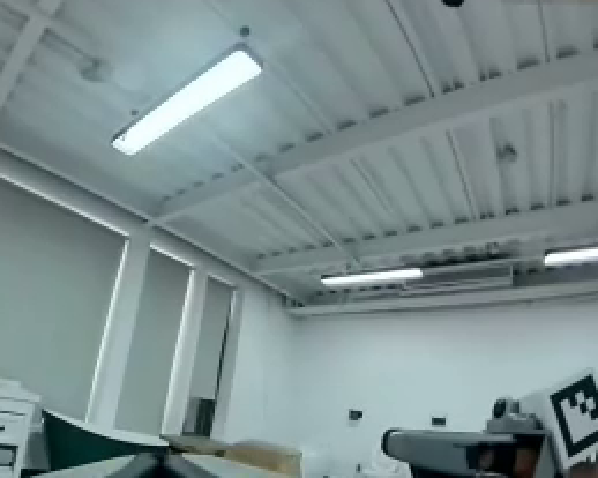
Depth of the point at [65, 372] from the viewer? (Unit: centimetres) Depth: 255.1 cm.
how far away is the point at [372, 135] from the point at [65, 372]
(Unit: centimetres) Approximately 326.0 cm.
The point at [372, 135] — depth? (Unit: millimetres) Maybe 2505 mm.
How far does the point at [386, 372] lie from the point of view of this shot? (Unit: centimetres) The depth is 489.5 cm.
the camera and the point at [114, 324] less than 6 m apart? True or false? True
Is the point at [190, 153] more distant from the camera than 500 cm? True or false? False
